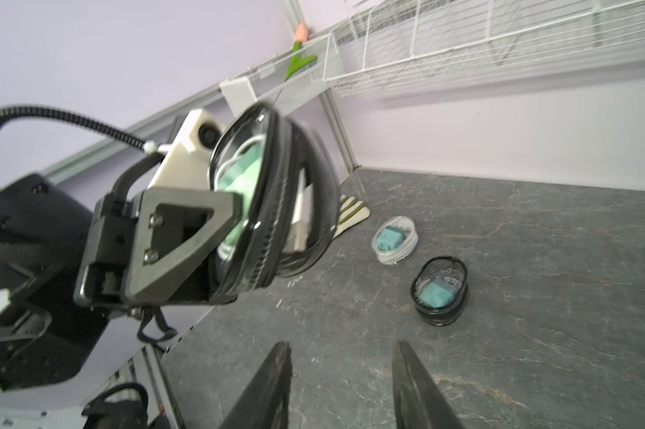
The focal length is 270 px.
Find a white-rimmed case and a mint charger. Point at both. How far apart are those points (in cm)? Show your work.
White-rimmed case: pixel (395, 242), depth: about 54.4 cm
Mint charger: pixel (241, 177), depth: about 15.0 cm
Difference in the image plane: about 18.6 cm
Depth difference = 54.4 - 15.0 = 39.4 cm
Distance = sqrt(difference in the image plane^2 + depth difference^2) = sqrt(18.6^2 + 39.4^2) = 43.6 cm
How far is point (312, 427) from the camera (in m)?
0.374
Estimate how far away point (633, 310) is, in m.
0.340
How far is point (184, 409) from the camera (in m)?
0.475
